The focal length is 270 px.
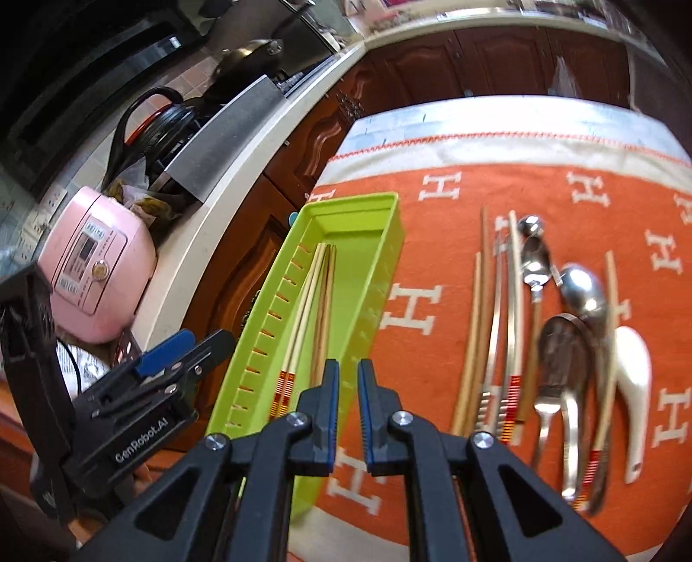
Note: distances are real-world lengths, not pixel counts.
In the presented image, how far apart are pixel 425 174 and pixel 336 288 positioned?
0.176 m

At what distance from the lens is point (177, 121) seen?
1.245ft

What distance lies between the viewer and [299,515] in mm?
174

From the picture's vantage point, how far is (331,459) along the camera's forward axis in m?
0.067

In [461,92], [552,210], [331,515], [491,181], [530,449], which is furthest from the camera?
[461,92]

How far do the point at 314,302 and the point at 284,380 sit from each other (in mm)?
85

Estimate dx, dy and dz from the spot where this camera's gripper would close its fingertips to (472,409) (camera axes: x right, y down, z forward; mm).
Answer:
(87, 42, 30)

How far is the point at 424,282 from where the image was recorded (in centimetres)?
22.6

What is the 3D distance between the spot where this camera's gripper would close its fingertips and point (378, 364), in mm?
89

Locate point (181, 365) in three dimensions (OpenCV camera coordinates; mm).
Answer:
(-92, 37, 123)

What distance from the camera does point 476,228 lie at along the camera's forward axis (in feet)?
0.729

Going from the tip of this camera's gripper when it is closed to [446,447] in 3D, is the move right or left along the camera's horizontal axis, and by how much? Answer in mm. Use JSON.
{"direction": "right", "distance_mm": 30}

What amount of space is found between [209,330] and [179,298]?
8.0cm

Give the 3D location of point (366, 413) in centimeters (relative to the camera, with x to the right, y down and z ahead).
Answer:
(0.7, 3.9, 8.5)

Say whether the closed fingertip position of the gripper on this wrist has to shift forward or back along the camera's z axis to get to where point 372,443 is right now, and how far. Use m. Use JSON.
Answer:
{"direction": "back", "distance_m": 0.057}

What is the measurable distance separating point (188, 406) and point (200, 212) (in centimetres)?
33.6

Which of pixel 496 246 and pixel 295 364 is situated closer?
pixel 496 246

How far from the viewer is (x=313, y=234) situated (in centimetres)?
30.1

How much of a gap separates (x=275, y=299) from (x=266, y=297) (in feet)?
0.038

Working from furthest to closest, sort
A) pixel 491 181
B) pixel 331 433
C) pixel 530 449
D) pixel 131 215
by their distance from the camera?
pixel 131 215
pixel 491 181
pixel 530 449
pixel 331 433

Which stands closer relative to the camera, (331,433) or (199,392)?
(331,433)

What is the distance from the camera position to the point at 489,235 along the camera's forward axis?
8.36 inches

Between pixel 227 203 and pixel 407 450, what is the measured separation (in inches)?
15.05

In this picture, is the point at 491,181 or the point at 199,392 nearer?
the point at 491,181

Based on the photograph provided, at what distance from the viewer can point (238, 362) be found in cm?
23.4

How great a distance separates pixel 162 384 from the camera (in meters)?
0.108

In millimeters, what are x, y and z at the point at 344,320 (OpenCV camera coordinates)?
(-2, 21, 247)
